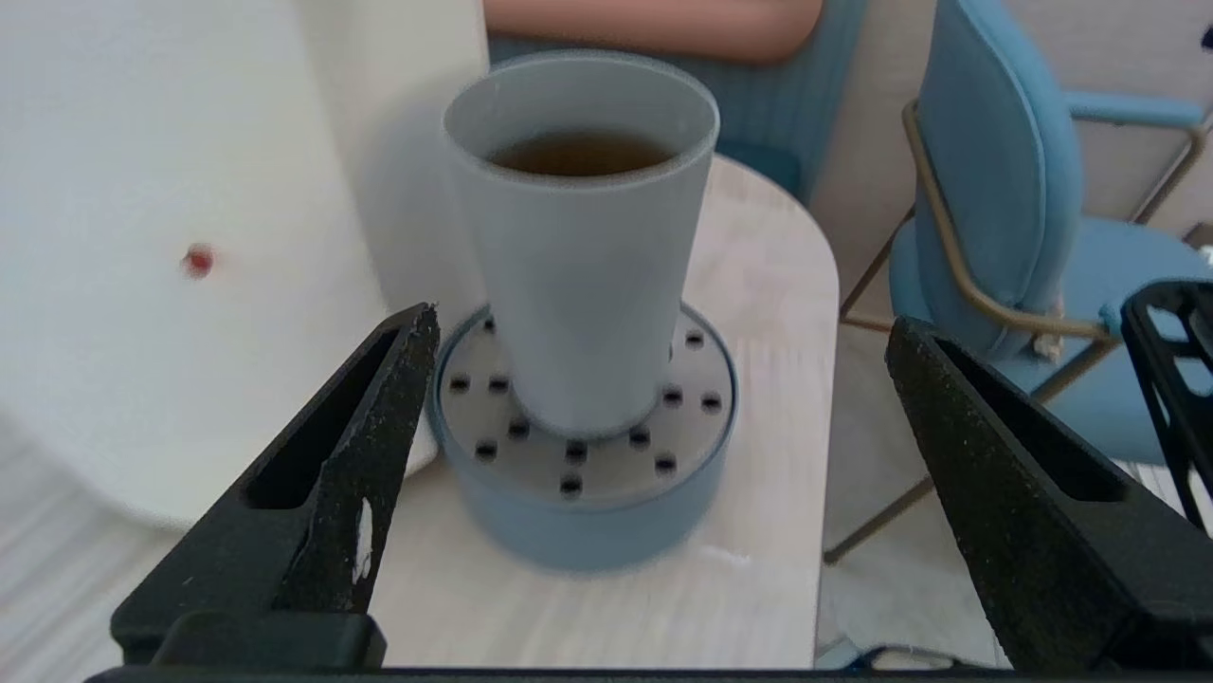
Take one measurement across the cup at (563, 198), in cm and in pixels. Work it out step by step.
Actual size ≈ 12.5 cm
Edge pixels: (519, 403), (596, 51)
Apparent size = √((596 − 519)² + (403 − 51)²) = 360 px
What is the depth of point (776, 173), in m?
1.112
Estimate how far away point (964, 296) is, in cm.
67.7
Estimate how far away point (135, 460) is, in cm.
21.8
